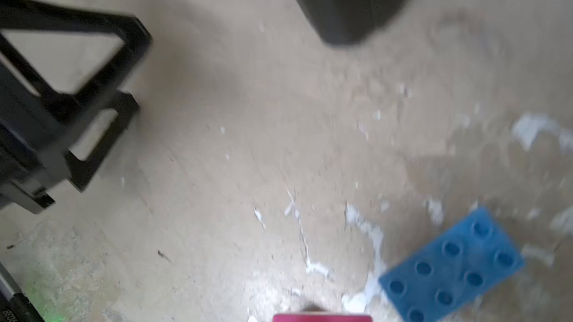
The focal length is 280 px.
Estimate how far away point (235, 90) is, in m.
0.213
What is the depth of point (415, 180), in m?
0.168
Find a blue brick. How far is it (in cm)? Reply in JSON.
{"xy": [471, 257], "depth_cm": 13.9}
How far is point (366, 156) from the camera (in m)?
0.178
